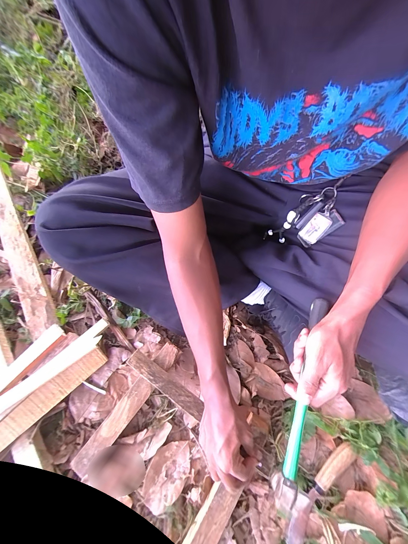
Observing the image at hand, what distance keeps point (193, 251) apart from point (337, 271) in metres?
0.235

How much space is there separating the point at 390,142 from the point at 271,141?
12.9cm

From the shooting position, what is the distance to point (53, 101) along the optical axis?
536 mm

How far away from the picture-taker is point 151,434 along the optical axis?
0.410 metres

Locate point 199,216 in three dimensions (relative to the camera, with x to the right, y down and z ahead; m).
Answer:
(-0.006, -0.069, 0.271)

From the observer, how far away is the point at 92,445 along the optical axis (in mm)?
392

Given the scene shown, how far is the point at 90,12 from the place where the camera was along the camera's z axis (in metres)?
0.132

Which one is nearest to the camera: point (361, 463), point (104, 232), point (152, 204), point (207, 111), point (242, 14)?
point (242, 14)

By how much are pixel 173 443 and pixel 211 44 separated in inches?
21.54

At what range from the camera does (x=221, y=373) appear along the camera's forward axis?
12.94 inches

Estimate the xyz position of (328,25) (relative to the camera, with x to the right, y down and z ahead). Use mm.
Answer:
(89, -176, 155)

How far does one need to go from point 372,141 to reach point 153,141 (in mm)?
246

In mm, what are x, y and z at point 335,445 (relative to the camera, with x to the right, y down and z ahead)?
(235, 310, 387)

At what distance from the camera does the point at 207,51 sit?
0.165m

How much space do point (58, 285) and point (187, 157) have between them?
44.2cm

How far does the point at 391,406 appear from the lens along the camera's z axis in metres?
0.358

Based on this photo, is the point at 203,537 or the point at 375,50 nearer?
the point at 375,50

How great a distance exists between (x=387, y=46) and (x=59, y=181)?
2.167 feet

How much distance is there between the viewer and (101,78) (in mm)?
160

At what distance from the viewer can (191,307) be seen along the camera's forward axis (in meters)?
0.313

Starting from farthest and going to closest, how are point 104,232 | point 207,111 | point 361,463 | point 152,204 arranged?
point 361,463, point 104,232, point 152,204, point 207,111

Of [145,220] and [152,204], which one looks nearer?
[152,204]

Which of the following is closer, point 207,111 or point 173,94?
point 173,94
